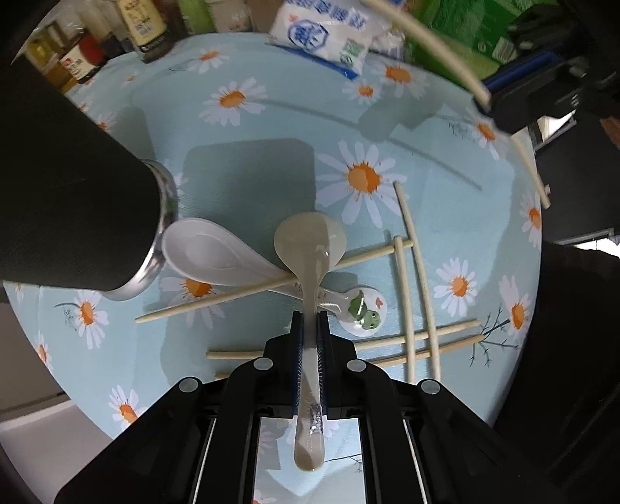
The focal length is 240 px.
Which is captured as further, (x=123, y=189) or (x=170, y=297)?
(x=170, y=297)

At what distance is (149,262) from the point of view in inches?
5.38

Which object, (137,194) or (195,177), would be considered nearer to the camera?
(137,194)

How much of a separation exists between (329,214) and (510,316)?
0.534 feet

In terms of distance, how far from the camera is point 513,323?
0.443 ft

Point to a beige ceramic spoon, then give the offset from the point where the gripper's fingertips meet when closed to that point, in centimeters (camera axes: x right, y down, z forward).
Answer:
[310, 248], offset (0.0, -4.0, -0.4)

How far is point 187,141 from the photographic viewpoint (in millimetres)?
153

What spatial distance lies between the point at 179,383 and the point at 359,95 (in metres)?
0.214

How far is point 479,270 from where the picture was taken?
141 mm

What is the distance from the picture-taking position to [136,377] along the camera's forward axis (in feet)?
0.424

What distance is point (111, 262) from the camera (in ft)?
0.349

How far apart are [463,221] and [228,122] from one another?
0.189 m

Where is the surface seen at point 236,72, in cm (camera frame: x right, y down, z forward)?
(-6.9, -17.2, 16.3)

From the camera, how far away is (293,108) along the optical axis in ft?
0.512

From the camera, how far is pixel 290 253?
127 mm

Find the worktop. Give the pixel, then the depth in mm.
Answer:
(248, 171), 149 mm

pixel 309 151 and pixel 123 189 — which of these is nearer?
pixel 123 189

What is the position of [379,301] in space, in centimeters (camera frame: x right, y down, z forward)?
(4.1, 2.5, 13.7)

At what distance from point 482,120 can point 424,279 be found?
176mm
